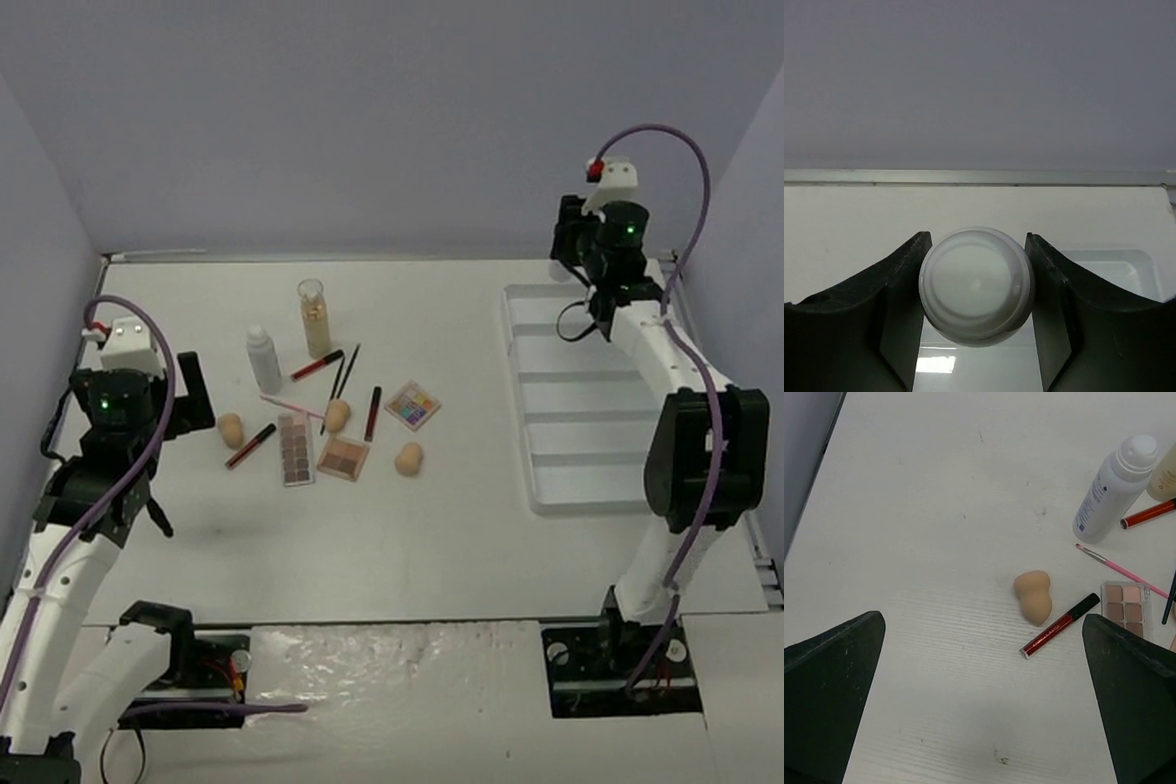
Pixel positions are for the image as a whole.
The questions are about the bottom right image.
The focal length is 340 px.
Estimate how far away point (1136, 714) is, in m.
0.095
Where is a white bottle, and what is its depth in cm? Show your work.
Pixel: (1114, 494)
Opposite edges: (1096, 475), (1134, 500)
Span in the image = sqrt((1134 - 1096)^2 + (500 - 475)^2) = 45 px
Real span ≈ 4.1 cm
Distance from the camera = focal length * real span / span in the image = 340 * 4.1 / 45 = 31.0 cm
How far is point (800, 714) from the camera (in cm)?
8.8
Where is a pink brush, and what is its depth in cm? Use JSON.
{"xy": [1121, 570], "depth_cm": 38.6}
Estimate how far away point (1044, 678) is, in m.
0.356
